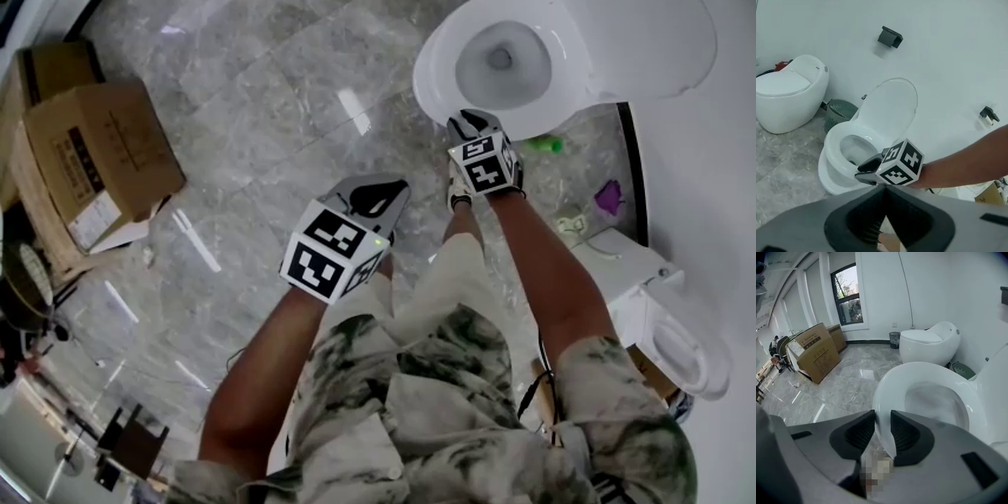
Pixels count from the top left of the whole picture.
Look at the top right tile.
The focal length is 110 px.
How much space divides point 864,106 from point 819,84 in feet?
1.56

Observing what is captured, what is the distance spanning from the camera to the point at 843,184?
40.6 centimetres

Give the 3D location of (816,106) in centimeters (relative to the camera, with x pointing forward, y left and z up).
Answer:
(96.0, 64.3, 20.0)

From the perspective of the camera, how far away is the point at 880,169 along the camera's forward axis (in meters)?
0.21

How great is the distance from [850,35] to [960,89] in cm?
117.7

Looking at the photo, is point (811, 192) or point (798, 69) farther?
point (798, 69)

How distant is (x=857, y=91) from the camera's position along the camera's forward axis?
1.11 metres

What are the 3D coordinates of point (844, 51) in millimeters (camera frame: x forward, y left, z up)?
(968, 395, 784)

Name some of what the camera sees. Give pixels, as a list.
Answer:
- seat [834, 144]

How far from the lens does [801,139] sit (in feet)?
2.80

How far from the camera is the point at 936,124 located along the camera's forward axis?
997 mm

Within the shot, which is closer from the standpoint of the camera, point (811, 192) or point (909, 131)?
point (811, 192)

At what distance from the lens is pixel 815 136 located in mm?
969

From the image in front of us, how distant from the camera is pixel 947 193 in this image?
2.669ft

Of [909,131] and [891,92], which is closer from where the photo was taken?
[891,92]

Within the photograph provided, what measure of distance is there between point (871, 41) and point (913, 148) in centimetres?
107.6

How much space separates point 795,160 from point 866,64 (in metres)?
1.06

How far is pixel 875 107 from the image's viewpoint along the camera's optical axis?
0.73 metres
